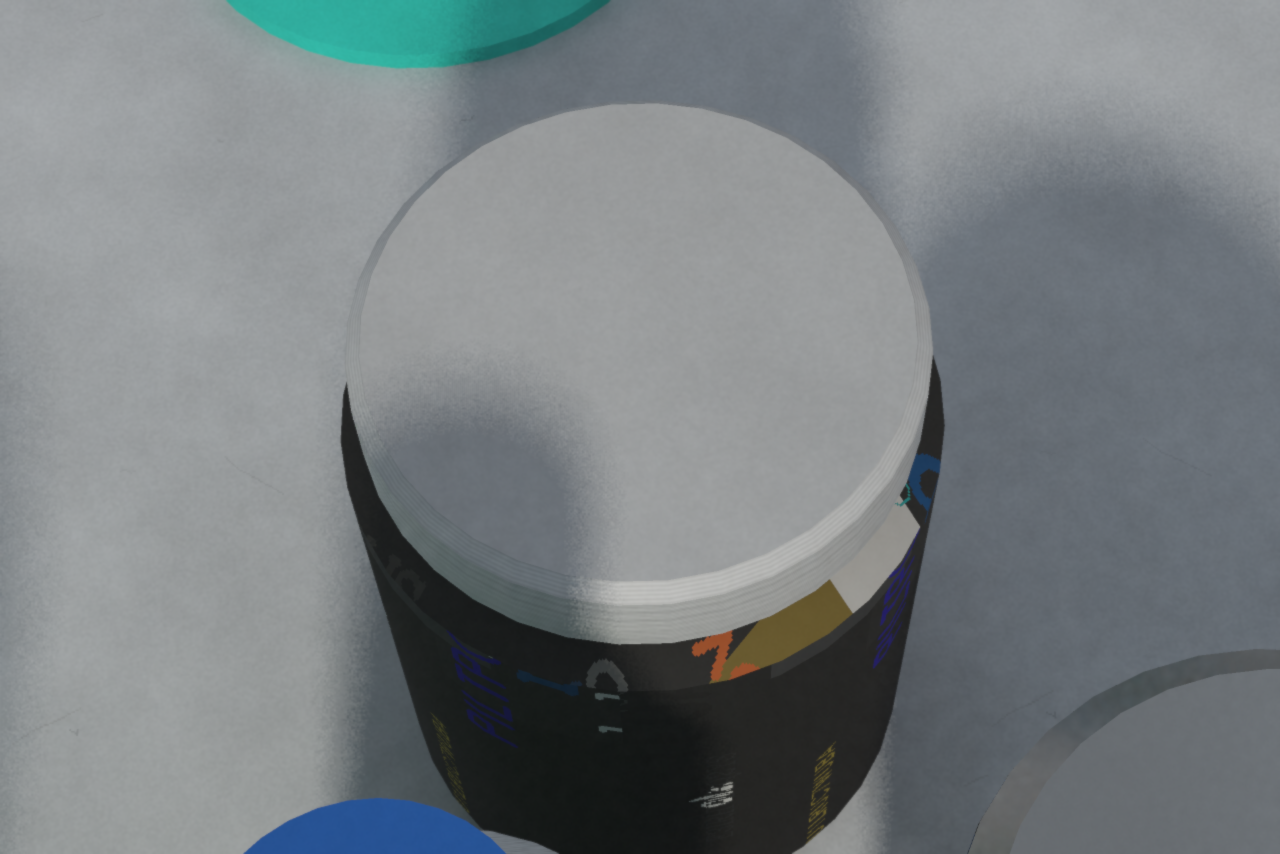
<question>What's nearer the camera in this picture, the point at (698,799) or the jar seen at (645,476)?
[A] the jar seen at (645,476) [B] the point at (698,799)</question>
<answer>A</answer>
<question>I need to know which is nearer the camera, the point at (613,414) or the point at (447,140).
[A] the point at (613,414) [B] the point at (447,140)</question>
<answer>A</answer>
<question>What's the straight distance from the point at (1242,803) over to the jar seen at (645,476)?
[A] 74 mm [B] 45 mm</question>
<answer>A</answer>
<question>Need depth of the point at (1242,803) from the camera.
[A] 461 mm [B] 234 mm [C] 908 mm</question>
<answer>B</answer>
